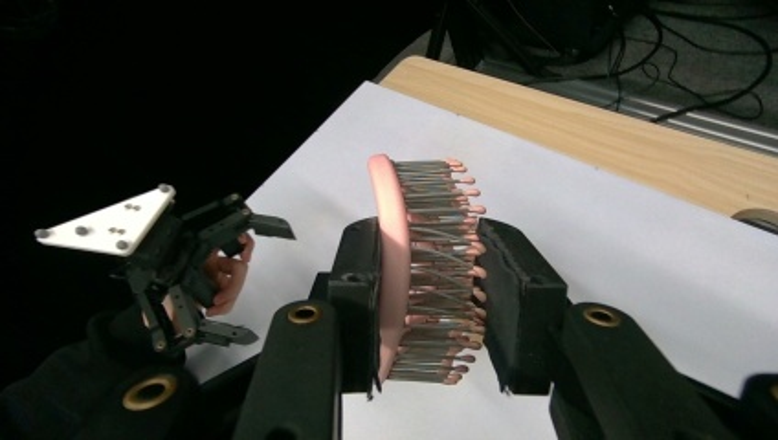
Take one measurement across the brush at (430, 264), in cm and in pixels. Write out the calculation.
Real span ≈ 7.1 cm
Edge pixels: (426, 161), (436, 381)
Apparent span = √((436 - 426)² + (381 - 161)²) = 220 px
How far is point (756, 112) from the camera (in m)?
1.154
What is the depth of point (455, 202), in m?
0.117
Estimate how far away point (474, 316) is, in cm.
10.0
